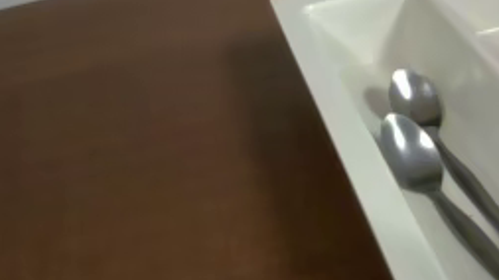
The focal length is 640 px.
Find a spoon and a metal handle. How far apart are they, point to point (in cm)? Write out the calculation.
Spoon: at (409, 150), depth ~ 32.5 cm
Metal handle: at (466, 180), depth ~ 32.4 cm
Difference in the image plane ~ 3.3 cm
Depth difference = 32.5 - 32.4 = 0.1 cm
Distance = sqrt(difference in the image plane**2 + depth difference**2) = sqrt(3.3**2 + 0.1**2) = 3.3 cm
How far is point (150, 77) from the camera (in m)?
0.47
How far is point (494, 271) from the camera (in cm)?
27.8
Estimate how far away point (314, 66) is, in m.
0.35
